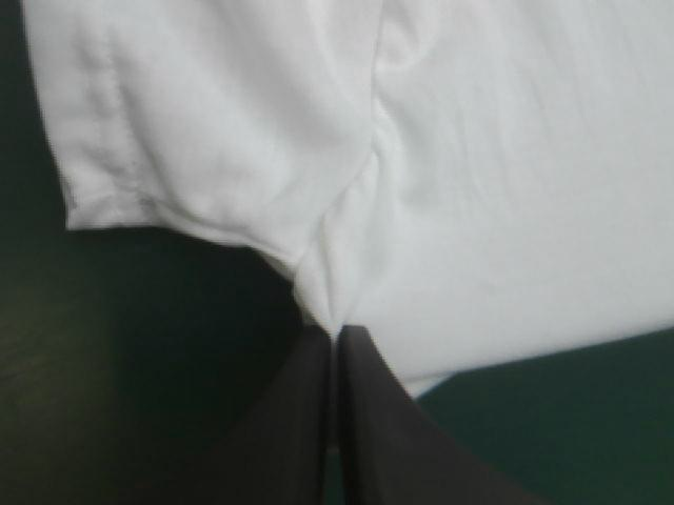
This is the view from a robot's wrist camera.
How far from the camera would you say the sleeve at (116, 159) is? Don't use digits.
Twelve centimetres.
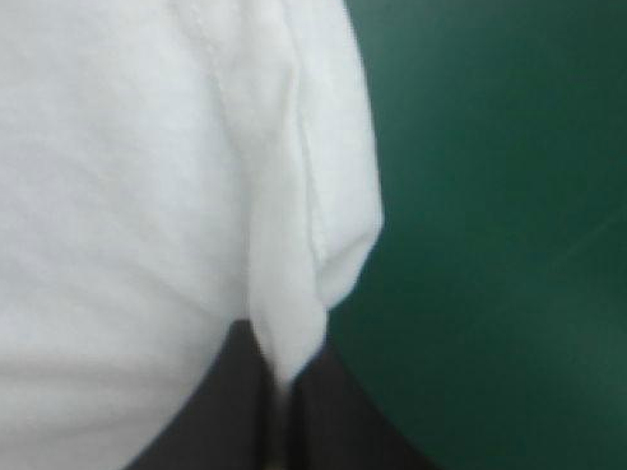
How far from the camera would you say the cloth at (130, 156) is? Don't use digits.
Twelve centimetres.
